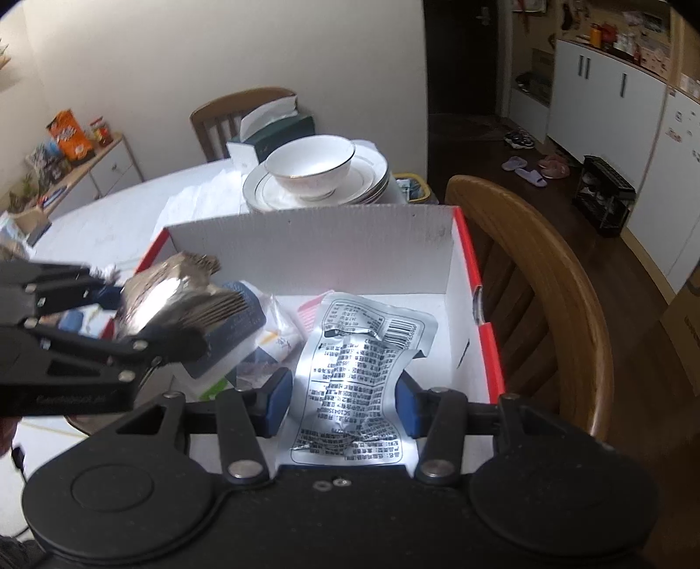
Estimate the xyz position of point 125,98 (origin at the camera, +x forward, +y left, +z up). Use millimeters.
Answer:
(946, 911, 843)

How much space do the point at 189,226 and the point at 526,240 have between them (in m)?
0.390

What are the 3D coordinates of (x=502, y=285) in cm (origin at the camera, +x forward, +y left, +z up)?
(44.0, -23.4, 2.0)

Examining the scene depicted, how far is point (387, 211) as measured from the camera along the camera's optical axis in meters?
0.261

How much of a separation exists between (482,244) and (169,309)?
0.443 m

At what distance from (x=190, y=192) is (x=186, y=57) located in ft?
2.796

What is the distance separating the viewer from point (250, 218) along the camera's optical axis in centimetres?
27.8

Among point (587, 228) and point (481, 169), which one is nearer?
point (587, 228)

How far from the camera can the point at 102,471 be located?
0.045m

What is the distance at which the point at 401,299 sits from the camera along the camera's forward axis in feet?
1.080

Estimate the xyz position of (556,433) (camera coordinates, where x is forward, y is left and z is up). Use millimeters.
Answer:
(66, -55, -34)

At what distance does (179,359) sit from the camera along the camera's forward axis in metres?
0.167

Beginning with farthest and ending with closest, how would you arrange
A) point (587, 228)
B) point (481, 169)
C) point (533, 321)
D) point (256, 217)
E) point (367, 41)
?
point (481, 169), point (587, 228), point (367, 41), point (533, 321), point (256, 217)

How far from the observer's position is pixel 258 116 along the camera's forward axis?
0.491m

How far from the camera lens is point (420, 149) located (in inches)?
50.49

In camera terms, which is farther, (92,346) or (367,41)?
(367,41)

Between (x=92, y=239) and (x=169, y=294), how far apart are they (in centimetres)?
58.2

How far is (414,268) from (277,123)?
15.91 inches

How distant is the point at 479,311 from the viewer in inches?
7.52

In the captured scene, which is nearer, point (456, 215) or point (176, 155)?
point (456, 215)

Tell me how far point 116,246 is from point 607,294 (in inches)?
71.14

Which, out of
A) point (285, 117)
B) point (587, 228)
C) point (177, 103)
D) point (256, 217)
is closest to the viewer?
point (256, 217)

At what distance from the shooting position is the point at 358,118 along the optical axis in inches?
45.81
